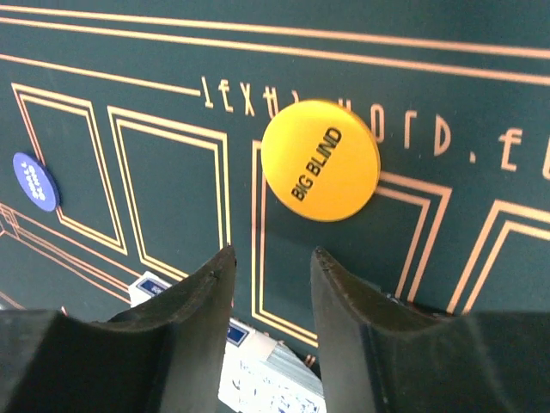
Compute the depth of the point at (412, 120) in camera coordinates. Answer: 0.108 m or so.
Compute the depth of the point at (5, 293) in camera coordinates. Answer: 0.464 m or so.
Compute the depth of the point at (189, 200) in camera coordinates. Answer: 0.180 m or so.
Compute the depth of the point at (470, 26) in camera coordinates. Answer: 0.090 m or so.
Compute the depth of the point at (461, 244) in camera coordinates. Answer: 0.119 m or so.
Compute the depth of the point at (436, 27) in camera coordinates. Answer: 0.094 m or so.
